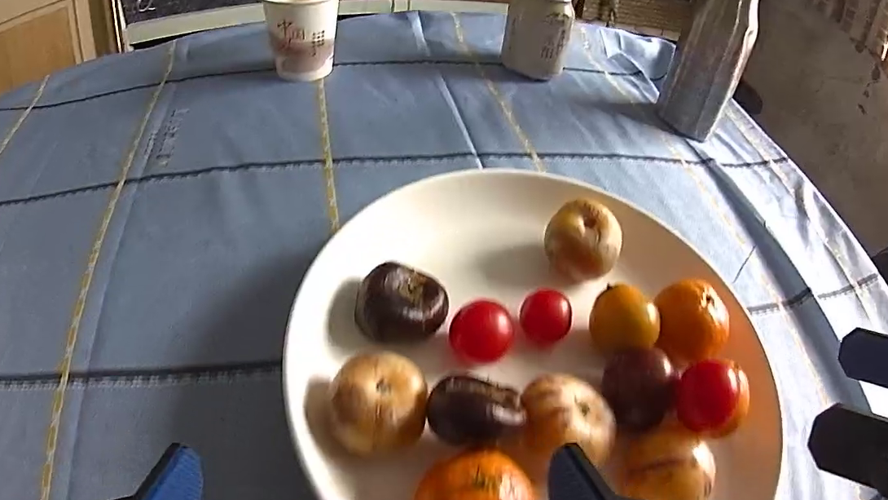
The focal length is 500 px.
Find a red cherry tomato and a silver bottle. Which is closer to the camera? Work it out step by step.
Red cherry tomato: at (482, 331), depth ≈ 22.1 cm
Silver bottle: at (713, 51), depth ≈ 33.5 cm
Compare the depths: 22.1 < 33.5
Closer to the camera: red cherry tomato
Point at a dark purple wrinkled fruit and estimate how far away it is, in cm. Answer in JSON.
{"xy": [640, 375], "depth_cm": 19.9}
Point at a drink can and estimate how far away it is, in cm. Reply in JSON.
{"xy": [541, 15], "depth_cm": 38.2}
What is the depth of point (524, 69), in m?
0.433
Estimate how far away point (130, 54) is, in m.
0.459
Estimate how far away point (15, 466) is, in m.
0.203
